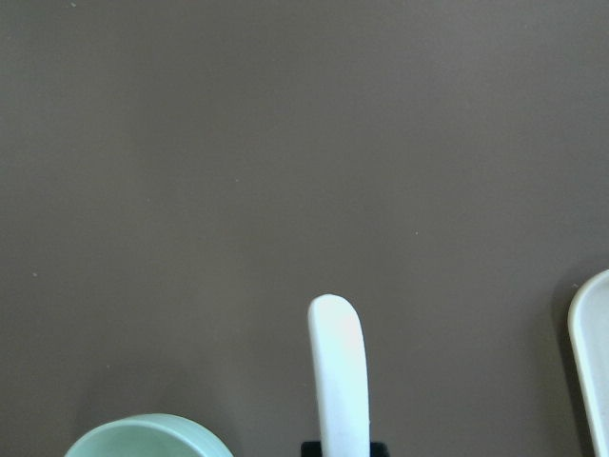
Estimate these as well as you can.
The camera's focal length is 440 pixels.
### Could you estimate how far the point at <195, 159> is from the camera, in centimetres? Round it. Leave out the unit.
32

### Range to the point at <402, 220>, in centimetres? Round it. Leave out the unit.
29

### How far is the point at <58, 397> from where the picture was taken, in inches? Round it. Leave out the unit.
13

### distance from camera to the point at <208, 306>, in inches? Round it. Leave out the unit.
12

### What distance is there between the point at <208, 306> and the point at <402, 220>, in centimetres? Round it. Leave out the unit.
15

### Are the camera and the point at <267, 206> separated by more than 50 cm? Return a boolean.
False

